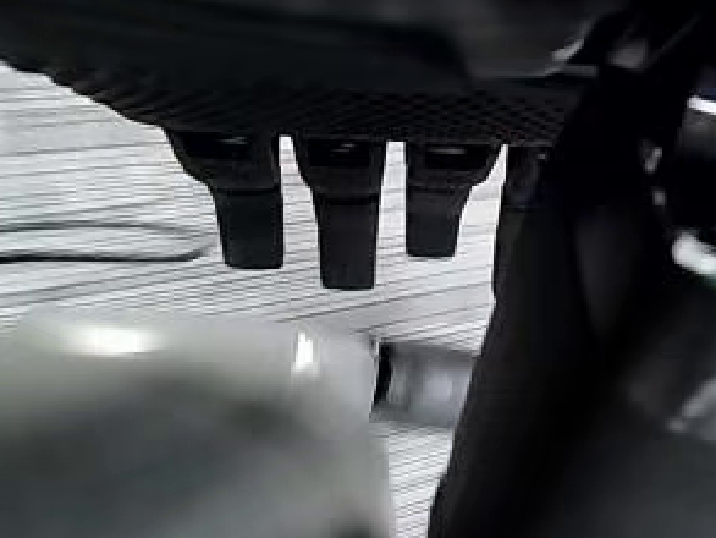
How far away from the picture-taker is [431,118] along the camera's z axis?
80mm

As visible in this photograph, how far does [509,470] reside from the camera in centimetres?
6.7

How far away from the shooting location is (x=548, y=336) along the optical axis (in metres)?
0.062

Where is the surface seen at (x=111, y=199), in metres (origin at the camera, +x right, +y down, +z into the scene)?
(-0.179, -0.051, 0.567)

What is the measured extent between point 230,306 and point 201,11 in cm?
51.7

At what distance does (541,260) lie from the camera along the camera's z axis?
6.5cm

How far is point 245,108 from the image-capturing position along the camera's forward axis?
8.2cm

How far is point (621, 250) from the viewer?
5.5 centimetres

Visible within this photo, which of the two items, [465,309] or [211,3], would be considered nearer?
[211,3]

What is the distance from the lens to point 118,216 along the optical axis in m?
0.567

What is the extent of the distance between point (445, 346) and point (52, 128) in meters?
0.333

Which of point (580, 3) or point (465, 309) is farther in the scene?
point (465, 309)

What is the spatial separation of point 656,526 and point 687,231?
0.081 ft

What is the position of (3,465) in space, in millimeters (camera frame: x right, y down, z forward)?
(-63, 36, 142)

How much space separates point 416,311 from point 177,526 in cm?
47.3

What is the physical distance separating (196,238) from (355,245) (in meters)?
0.391

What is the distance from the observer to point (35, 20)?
0.065 m

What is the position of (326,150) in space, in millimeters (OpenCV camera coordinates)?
(-5, -21, 135)

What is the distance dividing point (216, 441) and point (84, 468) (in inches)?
1.01

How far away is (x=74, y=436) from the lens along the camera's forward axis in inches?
6.46
